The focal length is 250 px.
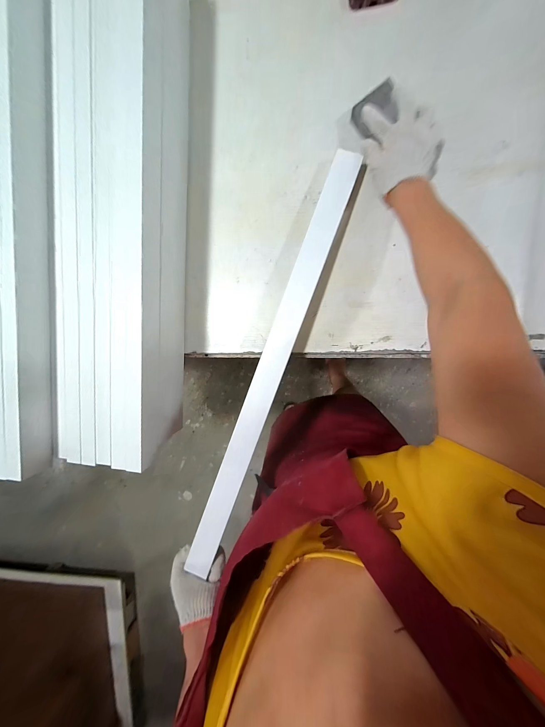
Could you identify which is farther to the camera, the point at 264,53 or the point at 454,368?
the point at 264,53

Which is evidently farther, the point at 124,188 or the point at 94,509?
the point at 94,509

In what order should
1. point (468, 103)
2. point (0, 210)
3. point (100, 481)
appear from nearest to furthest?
point (0, 210) < point (468, 103) < point (100, 481)

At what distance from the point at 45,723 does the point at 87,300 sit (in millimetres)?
2216

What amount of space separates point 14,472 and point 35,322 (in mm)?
219

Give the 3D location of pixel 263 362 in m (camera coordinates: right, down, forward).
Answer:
(-0.015, -0.002, 0.440)

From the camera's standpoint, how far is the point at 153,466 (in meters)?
1.425

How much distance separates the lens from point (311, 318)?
18.70 inches

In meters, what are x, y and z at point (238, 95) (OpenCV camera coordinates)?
(-0.064, -0.498, 0.473)

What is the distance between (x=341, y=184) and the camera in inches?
16.63

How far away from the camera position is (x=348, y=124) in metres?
0.439

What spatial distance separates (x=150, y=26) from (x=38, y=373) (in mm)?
514

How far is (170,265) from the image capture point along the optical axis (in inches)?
17.41

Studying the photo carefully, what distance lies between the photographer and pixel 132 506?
1509 millimetres

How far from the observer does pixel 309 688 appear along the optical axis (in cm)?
14.2

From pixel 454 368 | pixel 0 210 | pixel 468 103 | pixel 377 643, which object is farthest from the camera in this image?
pixel 468 103

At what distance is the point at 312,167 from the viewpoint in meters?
0.455

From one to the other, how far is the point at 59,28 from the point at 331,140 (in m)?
0.416

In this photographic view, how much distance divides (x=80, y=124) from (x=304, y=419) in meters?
0.706

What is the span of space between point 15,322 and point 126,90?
35.4 centimetres

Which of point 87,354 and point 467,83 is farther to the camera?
point 467,83

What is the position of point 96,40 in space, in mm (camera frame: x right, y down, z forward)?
(-240, -440, 347)

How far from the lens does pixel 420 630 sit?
0.133 meters
